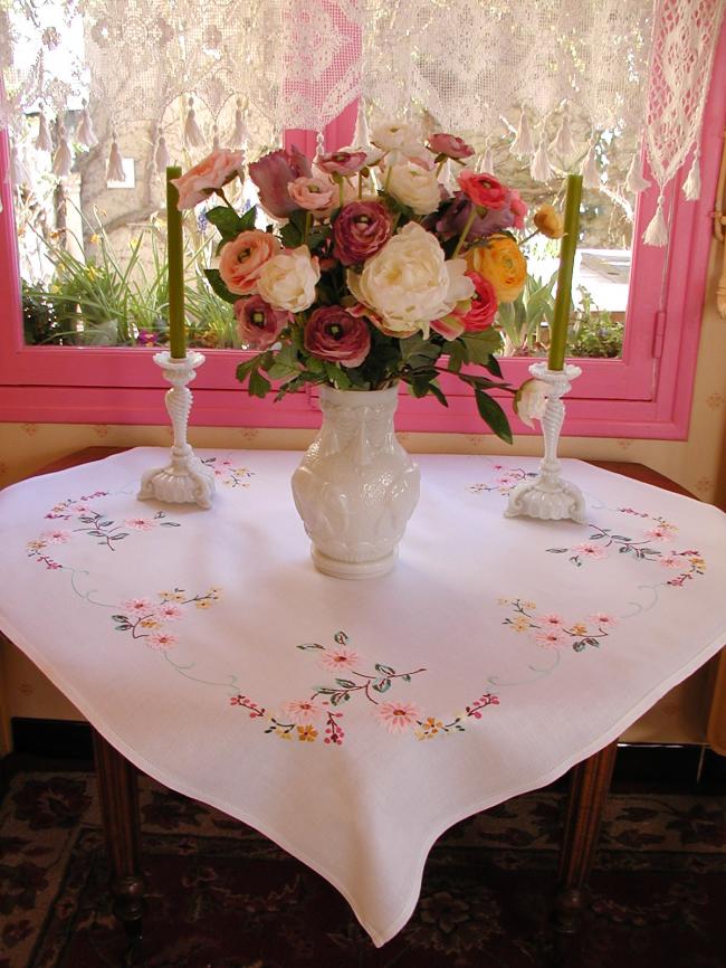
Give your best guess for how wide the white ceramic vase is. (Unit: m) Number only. 0.16
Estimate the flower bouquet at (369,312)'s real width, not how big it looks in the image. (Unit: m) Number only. 0.35
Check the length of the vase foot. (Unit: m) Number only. 0.10
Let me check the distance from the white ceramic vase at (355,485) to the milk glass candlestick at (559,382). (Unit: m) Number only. 0.35
